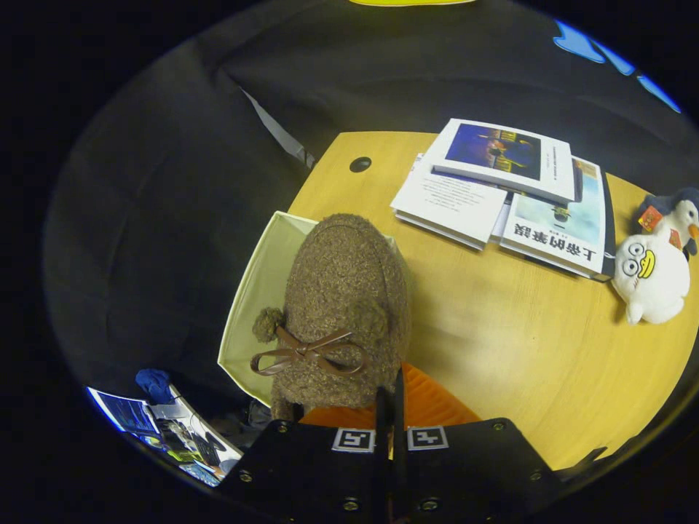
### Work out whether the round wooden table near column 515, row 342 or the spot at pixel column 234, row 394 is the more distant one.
The spot at pixel column 234, row 394 lies farther out.

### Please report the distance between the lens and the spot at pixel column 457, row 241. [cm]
It's roughly 38.5 cm from the lens.

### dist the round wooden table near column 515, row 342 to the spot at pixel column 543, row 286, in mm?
The distance is about 117 mm.

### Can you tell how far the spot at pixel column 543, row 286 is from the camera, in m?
About 0.291 m from the camera.

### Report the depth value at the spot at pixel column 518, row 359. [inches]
Its depth is about 10.6 in.

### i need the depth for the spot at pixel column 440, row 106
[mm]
About 427 mm from the camera.

